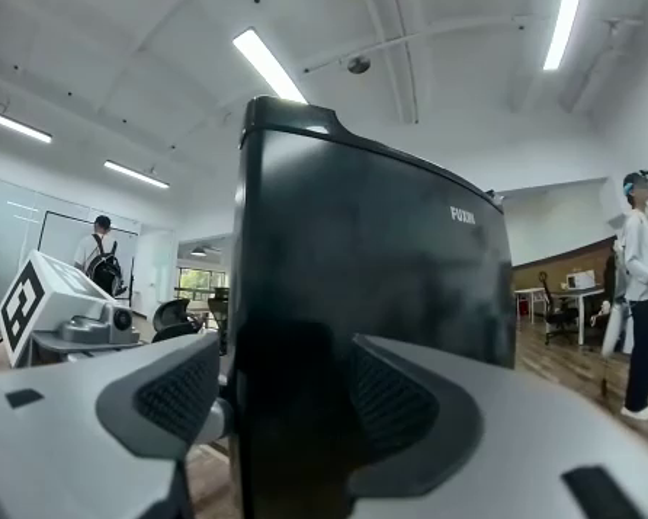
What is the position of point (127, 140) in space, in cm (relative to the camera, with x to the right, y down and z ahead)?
(-365.5, -218.3, 270.3)

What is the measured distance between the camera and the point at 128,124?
8.179ft

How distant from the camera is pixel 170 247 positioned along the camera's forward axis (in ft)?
14.655

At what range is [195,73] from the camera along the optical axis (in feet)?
6.605

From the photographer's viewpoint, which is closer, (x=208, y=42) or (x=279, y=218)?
(x=279, y=218)

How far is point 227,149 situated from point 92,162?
9.524 feet

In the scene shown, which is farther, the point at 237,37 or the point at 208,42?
the point at 208,42

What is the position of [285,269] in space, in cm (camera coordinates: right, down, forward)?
(-1.9, 0.5, 10.6)

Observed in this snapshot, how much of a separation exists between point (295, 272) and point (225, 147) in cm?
445.5

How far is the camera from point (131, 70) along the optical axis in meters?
1.609

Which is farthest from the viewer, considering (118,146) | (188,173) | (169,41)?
(188,173)

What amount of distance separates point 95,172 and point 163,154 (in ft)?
5.003

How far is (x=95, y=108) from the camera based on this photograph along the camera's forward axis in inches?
74.45

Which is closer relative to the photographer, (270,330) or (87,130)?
(270,330)

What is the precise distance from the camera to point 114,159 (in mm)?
3053

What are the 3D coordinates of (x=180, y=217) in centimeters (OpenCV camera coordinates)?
(-354.3, -98.8, 464.1)

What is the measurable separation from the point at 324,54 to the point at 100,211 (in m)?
4.808

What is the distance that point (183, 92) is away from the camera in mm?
2266

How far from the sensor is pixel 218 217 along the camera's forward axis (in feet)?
13.988

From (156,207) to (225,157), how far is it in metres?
2.100

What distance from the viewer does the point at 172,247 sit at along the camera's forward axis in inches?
176.31

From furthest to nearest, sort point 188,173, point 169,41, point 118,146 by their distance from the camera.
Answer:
point 188,173 > point 118,146 > point 169,41

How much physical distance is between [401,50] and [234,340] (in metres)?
2.966
